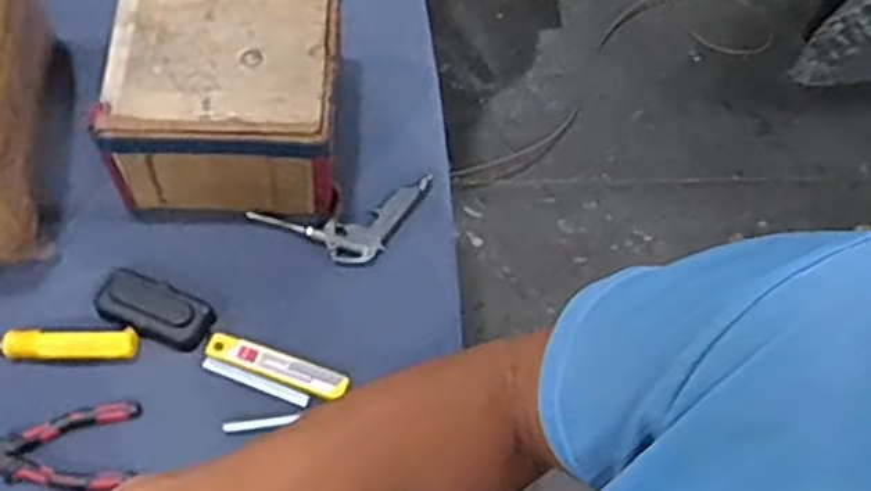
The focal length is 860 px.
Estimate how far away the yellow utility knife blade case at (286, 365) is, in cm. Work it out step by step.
Edges: (208, 342), (346, 391)
True size ≈ 13.5 cm
Size in pixels = √((346 − 208)² + (391 − 342)²) = 146 px
Depth = focal length × true size ÷ size in pixels = 860 × 13.5 ÷ 146 = 79.5 cm
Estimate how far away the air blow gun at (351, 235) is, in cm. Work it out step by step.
Edges: (245, 216), (433, 177)
True size ≈ 19.4 cm
Size in pixels = √((433 − 245)² + (216 − 177)²) = 192 px
Depth = focal length × true size ÷ size in pixels = 860 × 19.4 ÷ 192 = 86.9 cm
